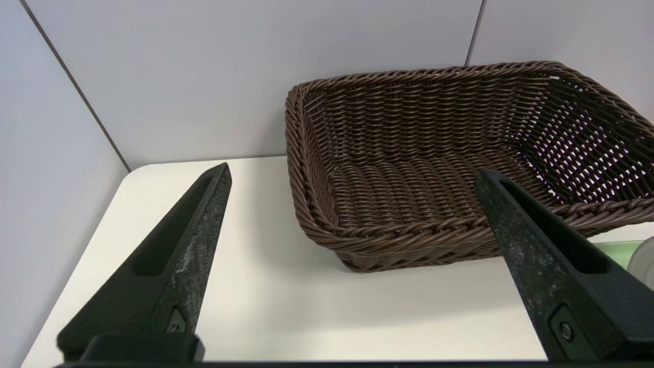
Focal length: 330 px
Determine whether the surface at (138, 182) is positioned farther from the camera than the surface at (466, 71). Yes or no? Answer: Yes.
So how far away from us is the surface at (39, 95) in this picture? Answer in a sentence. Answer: That's 29.7 centimetres.
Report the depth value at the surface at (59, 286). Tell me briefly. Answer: About 30.2 centimetres.
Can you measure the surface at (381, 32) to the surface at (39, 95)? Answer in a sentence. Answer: My estimate is 32.1 centimetres.
